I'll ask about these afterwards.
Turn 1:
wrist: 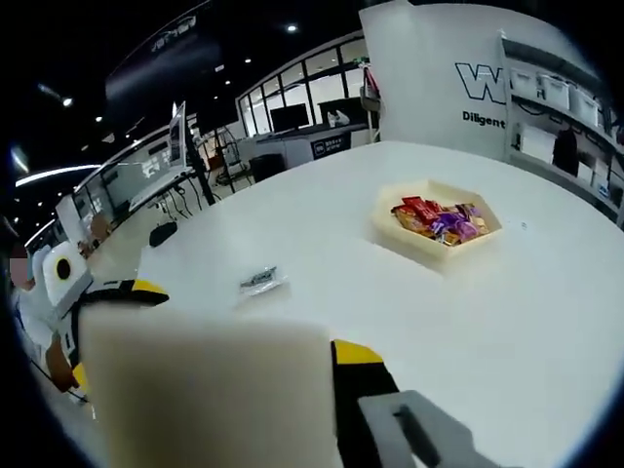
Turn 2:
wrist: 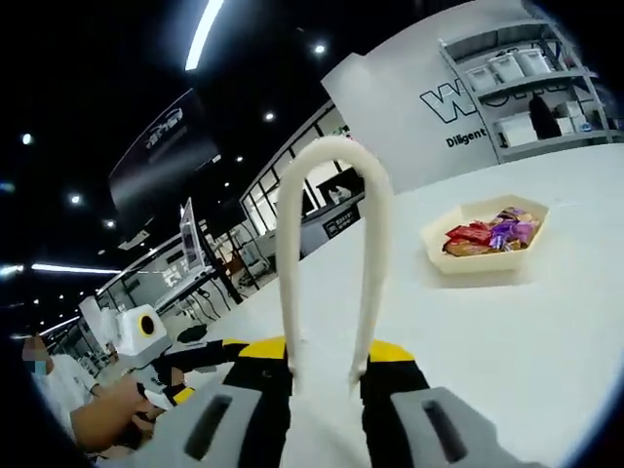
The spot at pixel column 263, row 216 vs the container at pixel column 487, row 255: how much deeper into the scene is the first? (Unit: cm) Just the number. 507.3
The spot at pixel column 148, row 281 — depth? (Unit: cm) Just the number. 367.8
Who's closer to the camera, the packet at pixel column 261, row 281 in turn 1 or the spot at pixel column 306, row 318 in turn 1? spot at pixel column 306, row 318 in turn 1
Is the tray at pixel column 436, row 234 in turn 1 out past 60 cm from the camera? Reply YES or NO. NO
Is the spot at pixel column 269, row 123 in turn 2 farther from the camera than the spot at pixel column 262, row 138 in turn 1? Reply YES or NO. YES
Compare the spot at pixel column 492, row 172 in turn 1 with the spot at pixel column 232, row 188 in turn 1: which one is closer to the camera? spot at pixel column 492, row 172 in turn 1
